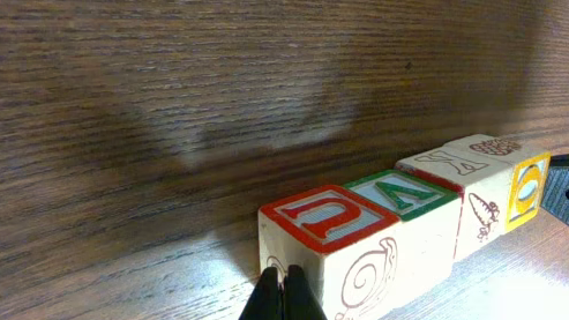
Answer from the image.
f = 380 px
In the depth comparison of point (309, 169) and point (382, 251), the closer one is point (382, 251).
Of the two, point (61, 311) and point (417, 244), the farther is point (417, 244).
By my estimate, point (55, 246) is 8.3 centimetres from the camera.
Going straight from point (61, 311) to point (311, 237) covers 6.1 centimetres.
The depth at point (311, 237) is 9.5 centimetres.
The z-distance from the camera to point (113, 191) is 8.7 centimetres.
